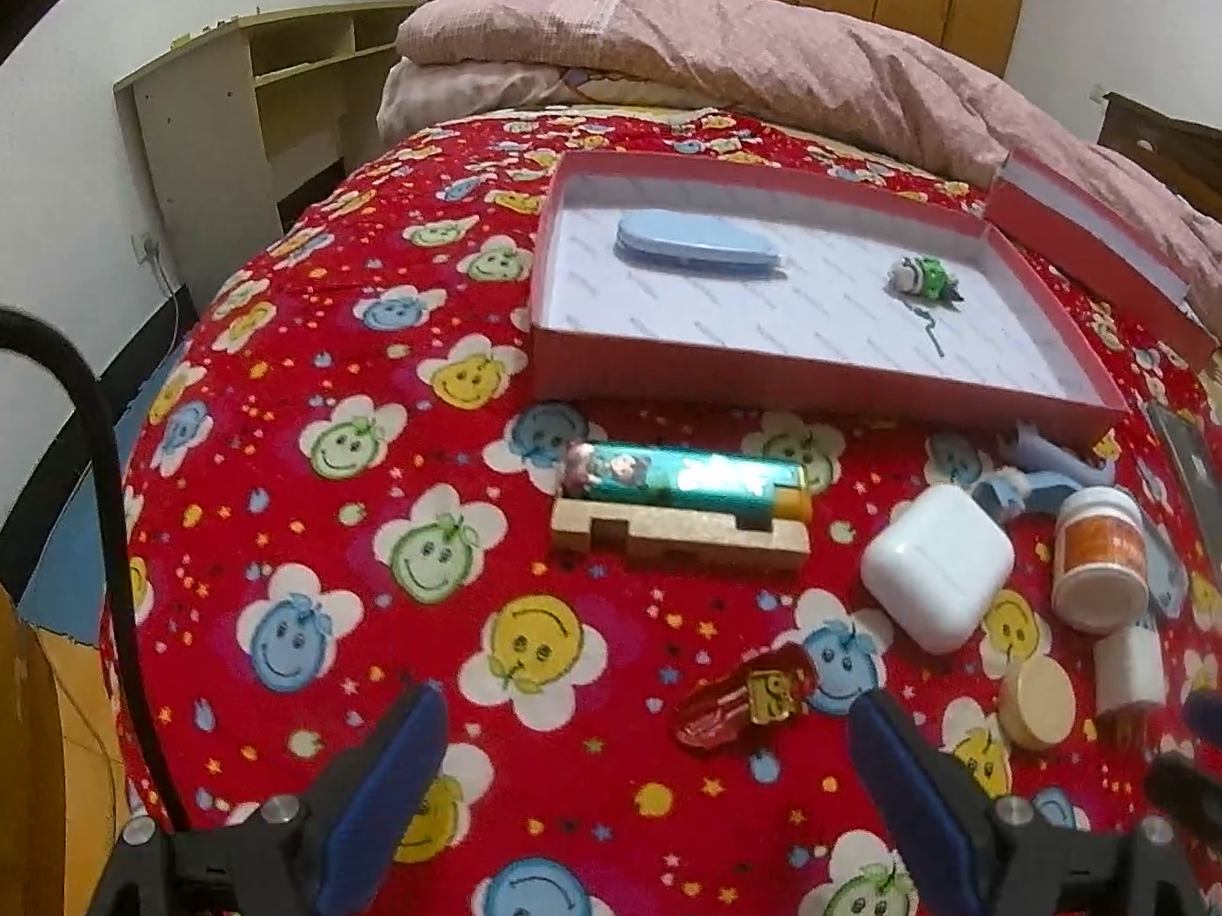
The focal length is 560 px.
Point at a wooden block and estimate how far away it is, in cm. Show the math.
Pixel: (650, 532)
Edge pixels: (551, 523), (809, 549)
Span in pixels = sqrt((809 - 551)^2 + (549 - 523)^2) = 259 px
True span: about 7.6 cm
Distance from the camera = focal length * true span / span in pixels = 560 * 7.6 / 259 = 16.4 cm
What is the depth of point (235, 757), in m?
0.117
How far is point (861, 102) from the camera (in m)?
0.550
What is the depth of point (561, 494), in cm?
16.8
